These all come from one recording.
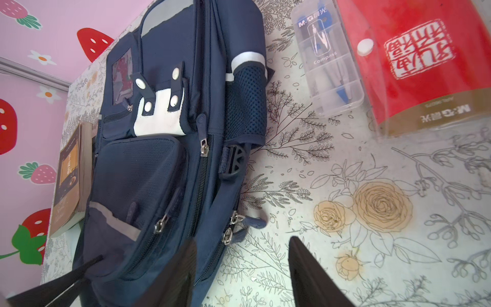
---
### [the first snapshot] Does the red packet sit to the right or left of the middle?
right

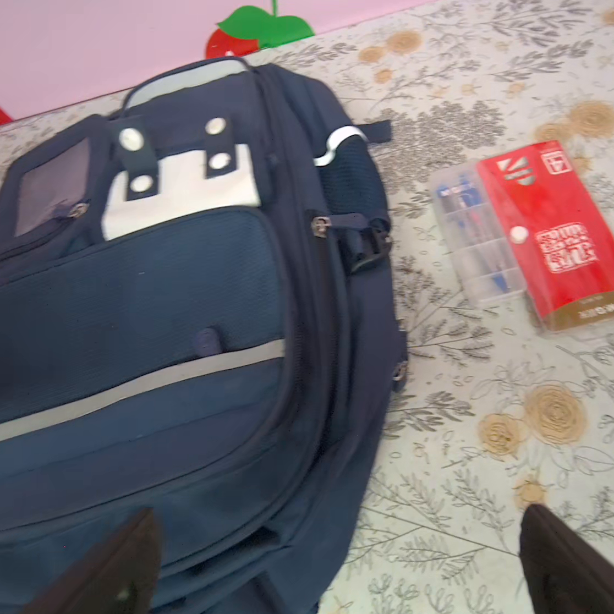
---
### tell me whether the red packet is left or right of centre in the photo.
right

